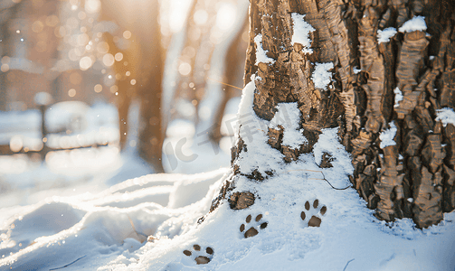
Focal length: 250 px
(1) Held next to each other, which is bigger, the twig in snow at (321, 179) or the cat paw print at (200, 254)?
(a) the cat paw print
(b) the twig in snow
Solution: (b) the twig in snow
(2) Looking at this photo, what's the depth of the twig in snow at (321, 179)?
(a) 41.2 centimetres
(b) 26.9 centimetres
Solution: (a) 41.2 centimetres
(3) Depth estimate for the cat paw print at (200, 254), please.
(a) 21.6 centimetres
(b) 6.3 centimetres
(c) 39.7 centimetres
(d) 11.7 centimetres
Solution: (c) 39.7 centimetres
